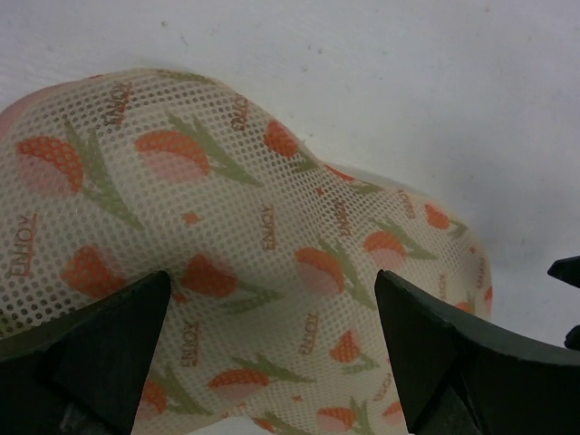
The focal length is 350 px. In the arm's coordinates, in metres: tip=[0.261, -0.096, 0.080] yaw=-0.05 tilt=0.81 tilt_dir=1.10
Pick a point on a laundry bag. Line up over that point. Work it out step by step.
Laundry bag: at (254, 208)
Spot straight below the gripper: (268, 273)
Gap right in the image ≈ -0.004 m
Gap up in the image ≈ 0.028 m
Image right, in the arm's axes = (cos(yaw), sin(yaw)) = (cos(-0.05), sin(-0.05)) = (0.999, -0.050)
Image up, in the arm's axes = (-sin(yaw), cos(yaw)) = (0.050, 0.999)
Move = gap right × image right + gap up × image up = -0.004 × (0.999, -0.050) + 0.028 × (0.050, 0.999) = (-0.003, 0.028) m
Goal = tip + move = (0.261, -0.096) + (-0.003, 0.028) = (0.258, -0.068) m
Length of the move = √((-0.003)² + 0.028²) = 0.028 m
Lined up already (within 0.02 m)? 0.028 ≥ 0.02, so no
